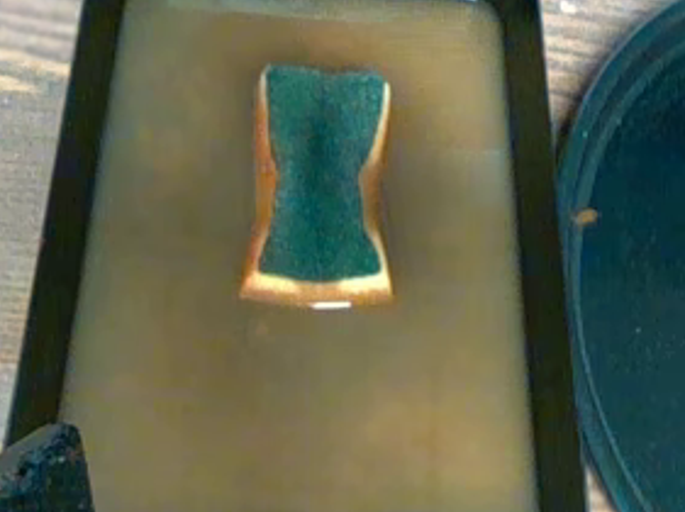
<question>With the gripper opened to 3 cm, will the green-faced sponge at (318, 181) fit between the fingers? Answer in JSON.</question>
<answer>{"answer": false}</answer>
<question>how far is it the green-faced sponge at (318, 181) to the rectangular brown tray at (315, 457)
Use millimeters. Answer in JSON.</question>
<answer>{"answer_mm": 101}</answer>
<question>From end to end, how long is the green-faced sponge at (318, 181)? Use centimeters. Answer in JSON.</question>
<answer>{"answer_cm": 9}</answer>
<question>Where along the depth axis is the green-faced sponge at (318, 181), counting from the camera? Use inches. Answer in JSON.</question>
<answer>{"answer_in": 12}</answer>
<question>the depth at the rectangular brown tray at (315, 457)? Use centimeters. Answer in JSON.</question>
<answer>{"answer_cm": 29}</answer>
